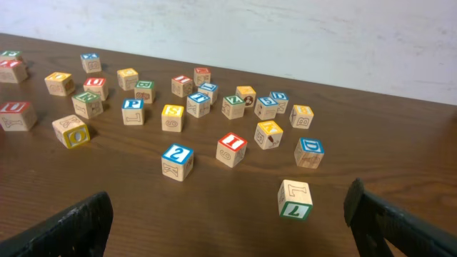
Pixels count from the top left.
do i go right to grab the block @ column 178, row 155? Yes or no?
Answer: No.
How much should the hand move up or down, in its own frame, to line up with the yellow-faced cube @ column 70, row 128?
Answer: Down 52 mm.
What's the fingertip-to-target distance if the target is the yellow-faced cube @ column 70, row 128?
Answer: 284 mm.
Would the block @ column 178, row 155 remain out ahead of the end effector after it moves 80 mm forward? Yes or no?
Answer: Yes.
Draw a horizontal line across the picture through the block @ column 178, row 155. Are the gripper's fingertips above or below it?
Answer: Below.
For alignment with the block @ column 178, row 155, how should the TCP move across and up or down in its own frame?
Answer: Left 58 mm / down 76 mm.
